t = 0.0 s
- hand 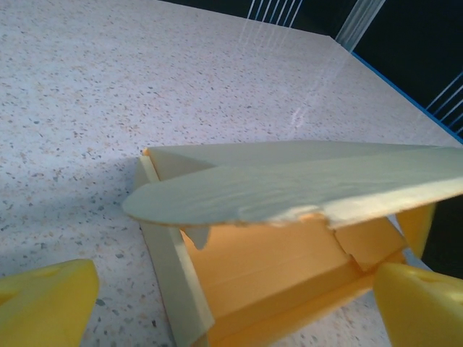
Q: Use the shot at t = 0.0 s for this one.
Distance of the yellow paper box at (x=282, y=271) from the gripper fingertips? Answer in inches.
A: around 4.2 inches
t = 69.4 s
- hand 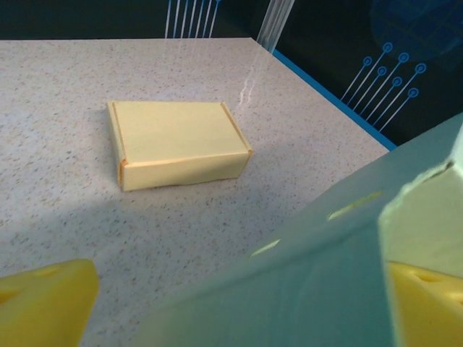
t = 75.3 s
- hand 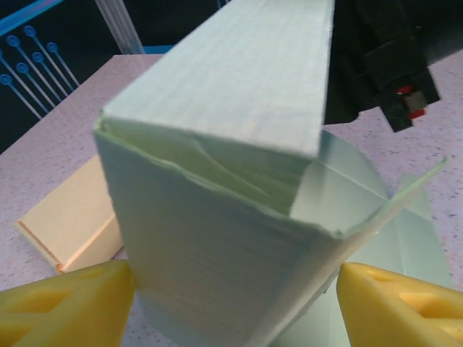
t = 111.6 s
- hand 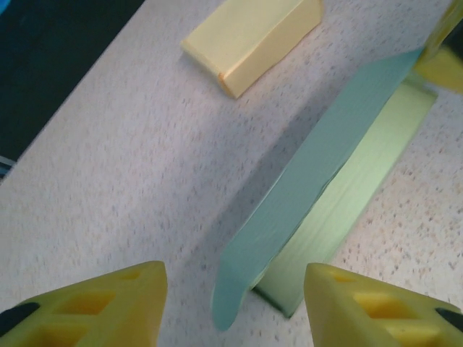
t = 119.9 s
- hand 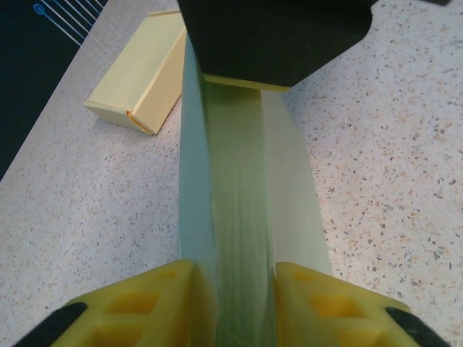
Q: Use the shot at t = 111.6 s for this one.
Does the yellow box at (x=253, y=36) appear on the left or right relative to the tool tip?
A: right
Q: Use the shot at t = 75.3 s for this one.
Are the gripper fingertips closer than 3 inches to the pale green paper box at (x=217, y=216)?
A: yes
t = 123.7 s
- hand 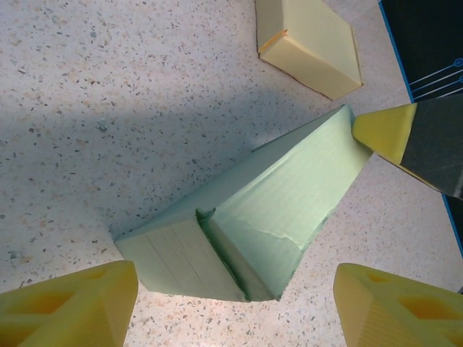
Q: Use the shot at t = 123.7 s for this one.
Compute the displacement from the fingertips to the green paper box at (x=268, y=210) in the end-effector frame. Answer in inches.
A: 0.5 inches to the right / 0.2 inches up / 1.2 inches forward
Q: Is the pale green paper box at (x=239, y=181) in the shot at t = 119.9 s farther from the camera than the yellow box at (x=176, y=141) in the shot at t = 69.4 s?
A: no
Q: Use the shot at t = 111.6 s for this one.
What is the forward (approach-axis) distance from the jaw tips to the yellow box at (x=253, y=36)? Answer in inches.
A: around 11.3 inches
